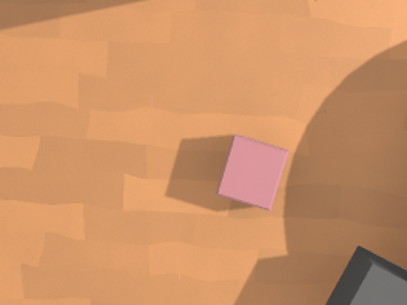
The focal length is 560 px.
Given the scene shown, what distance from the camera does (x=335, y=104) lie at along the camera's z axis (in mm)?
233

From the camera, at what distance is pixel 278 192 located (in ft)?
0.78

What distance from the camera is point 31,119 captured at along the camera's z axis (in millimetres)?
250

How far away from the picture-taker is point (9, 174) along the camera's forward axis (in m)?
0.25

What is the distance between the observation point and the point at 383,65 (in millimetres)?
230
